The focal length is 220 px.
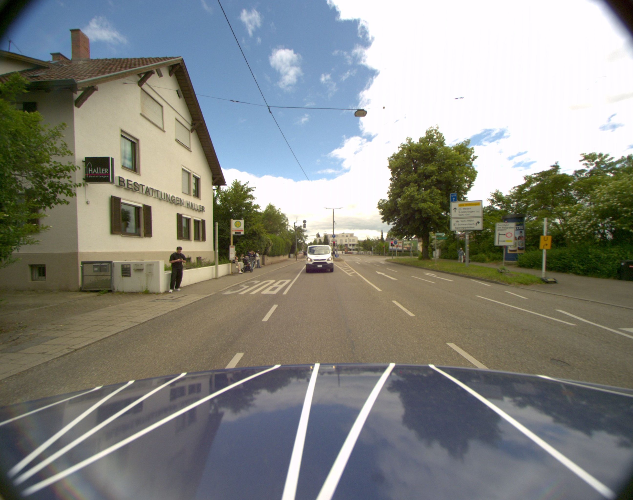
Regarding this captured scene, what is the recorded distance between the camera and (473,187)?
2215cm

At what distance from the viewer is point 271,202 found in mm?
33582

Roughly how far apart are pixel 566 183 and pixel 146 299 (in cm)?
2212

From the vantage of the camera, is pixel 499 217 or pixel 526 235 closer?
pixel 526 235

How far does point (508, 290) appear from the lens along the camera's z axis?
32.4 ft

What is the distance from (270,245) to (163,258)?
11.7 metres

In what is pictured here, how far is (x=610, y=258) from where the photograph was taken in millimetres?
10438

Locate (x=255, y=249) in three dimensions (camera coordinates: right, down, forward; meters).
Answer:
(-5.46, -0.25, 19.62)

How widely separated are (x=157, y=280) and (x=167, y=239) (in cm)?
585

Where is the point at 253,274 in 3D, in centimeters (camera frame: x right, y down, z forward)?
(-464, 154, 1599)

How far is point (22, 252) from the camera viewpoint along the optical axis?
4121 millimetres

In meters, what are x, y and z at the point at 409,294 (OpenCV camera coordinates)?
(3.51, 1.58, 8.48)

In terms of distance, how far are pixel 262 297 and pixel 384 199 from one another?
21729 millimetres

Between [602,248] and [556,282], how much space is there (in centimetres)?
448

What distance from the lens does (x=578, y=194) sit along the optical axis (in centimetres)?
1348

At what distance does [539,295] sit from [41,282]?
62.7ft

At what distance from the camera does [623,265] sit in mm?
9579

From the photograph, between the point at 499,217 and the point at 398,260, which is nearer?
the point at 499,217

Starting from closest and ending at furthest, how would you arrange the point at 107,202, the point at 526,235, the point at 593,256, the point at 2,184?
1. the point at 2,184
2. the point at 107,202
3. the point at 593,256
4. the point at 526,235

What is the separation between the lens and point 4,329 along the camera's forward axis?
15.9 ft

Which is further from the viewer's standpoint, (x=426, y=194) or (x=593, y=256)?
(x=426, y=194)

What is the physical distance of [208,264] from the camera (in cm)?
1595

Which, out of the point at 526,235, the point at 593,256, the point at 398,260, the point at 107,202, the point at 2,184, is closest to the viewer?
the point at 2,184
